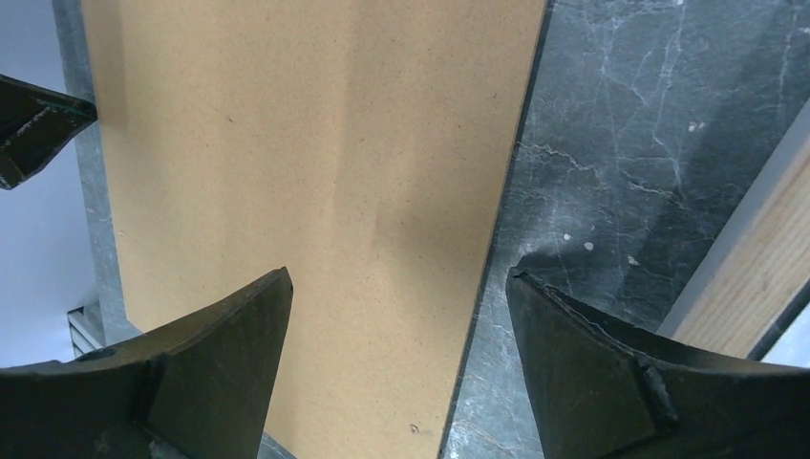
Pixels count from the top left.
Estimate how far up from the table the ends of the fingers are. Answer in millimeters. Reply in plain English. The fingertips are 26 mm off the table.
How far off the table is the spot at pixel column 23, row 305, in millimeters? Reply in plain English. Measured up from the table, the spot at pixel column 23, row 305 is at 35 mm.
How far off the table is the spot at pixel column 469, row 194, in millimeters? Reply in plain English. The spot at pixel column 469, row 194 is 0 mm above the table.
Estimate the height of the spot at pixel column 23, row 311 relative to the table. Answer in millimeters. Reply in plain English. The spot at pixel column 23, row 311 is 36 mm above the table.
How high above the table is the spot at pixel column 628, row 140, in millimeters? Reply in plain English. Relative to the table, the height of the spot at pixel column 628, row 140 is 0 mm.
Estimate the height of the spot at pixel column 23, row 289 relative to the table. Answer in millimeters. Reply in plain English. Measured up from the table, the spot at pixel column 23, row 289 is at 32 mm.
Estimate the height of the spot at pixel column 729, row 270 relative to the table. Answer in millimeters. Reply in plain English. Measured up from the table, the spot at pixel column 729, row 270 is at 20 mm.
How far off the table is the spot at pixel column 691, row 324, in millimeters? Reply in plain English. Relative to the table, the height of the spot at pixel column 691, row 324 is 19 mm.
